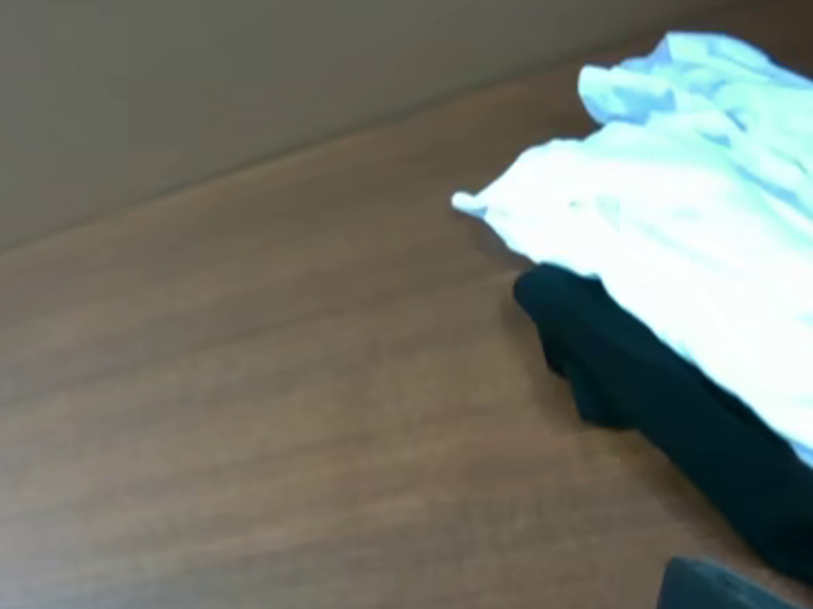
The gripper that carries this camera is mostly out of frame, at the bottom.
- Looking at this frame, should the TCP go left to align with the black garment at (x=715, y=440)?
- no
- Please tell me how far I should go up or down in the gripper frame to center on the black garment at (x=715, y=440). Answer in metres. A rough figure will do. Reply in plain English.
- The TCP, moving up or down in the tool frame to center on the black garment at (x=715, y=440), needs to go 0.08 m down.
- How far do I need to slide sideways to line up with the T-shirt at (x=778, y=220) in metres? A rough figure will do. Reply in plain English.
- I need to move sideways to line up with the T-shirt, and the move is 0.21 m to the right.
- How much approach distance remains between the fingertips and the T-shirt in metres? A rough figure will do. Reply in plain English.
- For the fingertips to be even with the T-shirt, the arm must advance 0.26 m.
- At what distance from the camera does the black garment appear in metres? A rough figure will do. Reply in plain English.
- The camera sees the black garment at a depth of 0.27 m.
